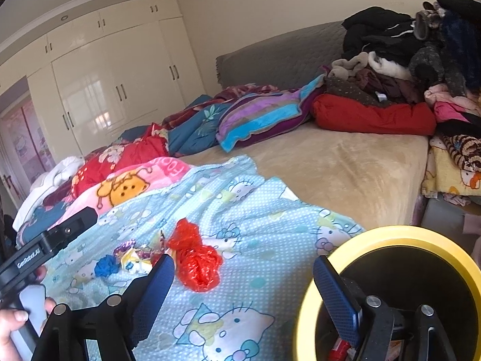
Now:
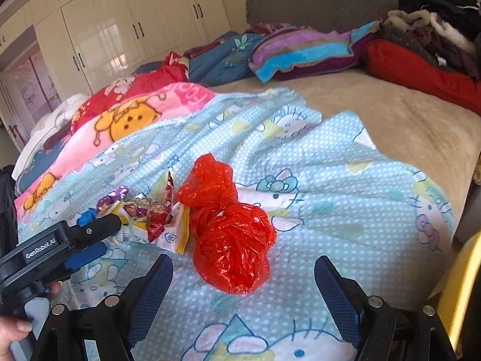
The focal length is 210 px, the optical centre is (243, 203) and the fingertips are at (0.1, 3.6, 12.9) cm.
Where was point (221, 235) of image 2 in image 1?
[191, 260]
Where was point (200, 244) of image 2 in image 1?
[181, 266]
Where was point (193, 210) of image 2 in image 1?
[177, 251]
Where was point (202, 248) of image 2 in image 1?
[182, 267]
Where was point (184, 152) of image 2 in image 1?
[169, 216]
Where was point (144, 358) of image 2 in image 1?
[151, 335]
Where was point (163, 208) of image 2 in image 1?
[160, 251]
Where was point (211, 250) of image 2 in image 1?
[186, 268]
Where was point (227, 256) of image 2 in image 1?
[194, 270]
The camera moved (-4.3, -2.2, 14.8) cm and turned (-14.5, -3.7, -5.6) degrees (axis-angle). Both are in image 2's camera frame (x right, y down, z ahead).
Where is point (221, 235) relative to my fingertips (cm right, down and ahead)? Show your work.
In image 1: (191, 260)
Lens distortion: too large to triangulate
Depth ≈ 14.8 cm
Right of the camera = (x - centre x) * depth / focal length = (221 - 243) * 14.8 / 210 = -1.6 cm
Down from the camera = (y - centre y) * depth / focal length = (235 - 203) * 14.8 / 210 = 2.3 cm
Offset = (right, down, depth) - fingertips = (-1.6, 2.3, 14.8) - (0.1, 3.6, 12.9) = (-1.7, -1.3, 1.9) cm
If I closed now, would that point be between the fingertips? no
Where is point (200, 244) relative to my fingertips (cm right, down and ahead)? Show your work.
In image 1: (181, 266)
Lens distortion: too large to triangulate
Depth ≈ 15.3 cm
Right of the camera = (x - centre x) * depth / focal length = (200 - 243) * 15.3 / 210 = -3.1 cm
Down from the camera = (y - centre y) * depth / focal length = (244 - 203) * 15.3 / 210 = 3.0 cm
Offset = (right, down, depth) - fingertips = (-3.1, 3.0, 15.3) - (0.1, 3.6, 12.9) = (-3.2, -0.6, 2.4) cm
If I closed now, would that point be between the fingertips? no
